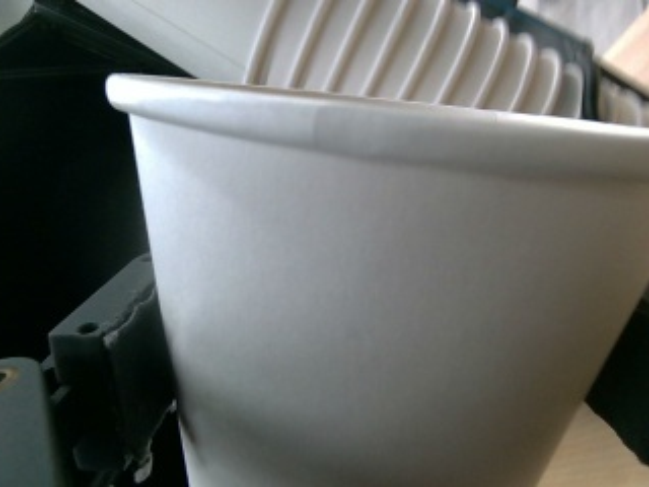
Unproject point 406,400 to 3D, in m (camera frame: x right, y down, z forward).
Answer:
(0.010, 0.020, 0.055)

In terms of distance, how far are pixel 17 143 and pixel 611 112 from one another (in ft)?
5.462

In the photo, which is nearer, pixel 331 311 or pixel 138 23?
pixel 331 311

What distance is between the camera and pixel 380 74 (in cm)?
17.4

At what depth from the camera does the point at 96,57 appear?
1445mm

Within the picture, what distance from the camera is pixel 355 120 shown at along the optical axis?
0.042 metres

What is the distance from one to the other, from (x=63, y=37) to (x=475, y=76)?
1695 mm

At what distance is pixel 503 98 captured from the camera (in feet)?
0.573

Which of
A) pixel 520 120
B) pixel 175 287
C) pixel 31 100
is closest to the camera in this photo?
pixel 520 120

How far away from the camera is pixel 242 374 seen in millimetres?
61

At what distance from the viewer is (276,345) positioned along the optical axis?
56 millimetres

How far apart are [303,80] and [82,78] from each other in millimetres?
1532

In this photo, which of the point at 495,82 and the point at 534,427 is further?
the point at 495,82

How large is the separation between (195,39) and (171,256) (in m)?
0.152

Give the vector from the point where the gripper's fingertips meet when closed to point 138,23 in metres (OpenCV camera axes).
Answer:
(-0.090, -0.100, 0.076)

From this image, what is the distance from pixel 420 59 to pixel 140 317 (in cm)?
14.7

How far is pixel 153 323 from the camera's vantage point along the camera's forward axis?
7.4 cm

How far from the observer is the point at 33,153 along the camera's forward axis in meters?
1.424

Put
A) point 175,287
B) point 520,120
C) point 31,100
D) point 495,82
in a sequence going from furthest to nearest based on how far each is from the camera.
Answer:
point 31,100
point 495,82
point 175,287
point 520,120

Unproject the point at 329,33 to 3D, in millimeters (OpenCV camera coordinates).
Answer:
(2, -82, 171)

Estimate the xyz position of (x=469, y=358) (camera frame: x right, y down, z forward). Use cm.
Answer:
(1.7, 1.4, 5.2)

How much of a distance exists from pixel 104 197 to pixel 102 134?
206 millimetres

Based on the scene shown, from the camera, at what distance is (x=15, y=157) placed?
1411mm

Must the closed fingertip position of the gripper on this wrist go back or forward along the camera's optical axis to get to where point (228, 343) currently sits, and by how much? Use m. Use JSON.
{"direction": "back", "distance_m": 0.052}

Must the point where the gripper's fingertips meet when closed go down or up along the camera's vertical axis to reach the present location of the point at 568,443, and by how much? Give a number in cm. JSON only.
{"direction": "down", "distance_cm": 12.1}

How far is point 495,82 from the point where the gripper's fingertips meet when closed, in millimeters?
110

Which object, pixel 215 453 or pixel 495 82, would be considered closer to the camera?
pixel 215 453
